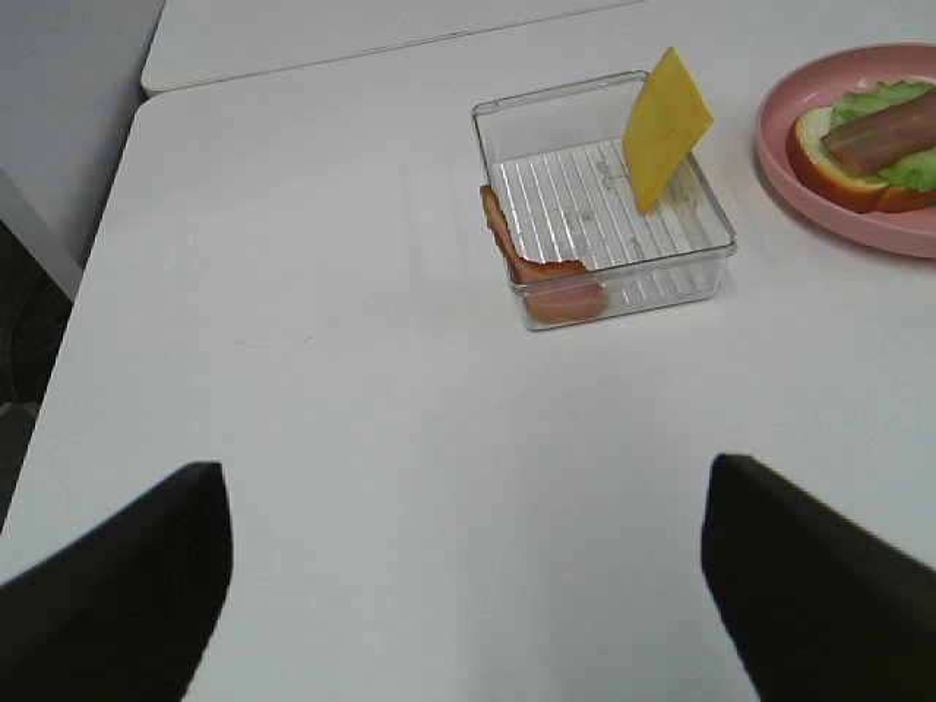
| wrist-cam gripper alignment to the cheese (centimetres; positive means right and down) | (+14, -3) |
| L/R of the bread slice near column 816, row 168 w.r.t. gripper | right |
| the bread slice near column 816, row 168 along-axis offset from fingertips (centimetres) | 38 |
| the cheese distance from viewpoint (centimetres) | 48 |
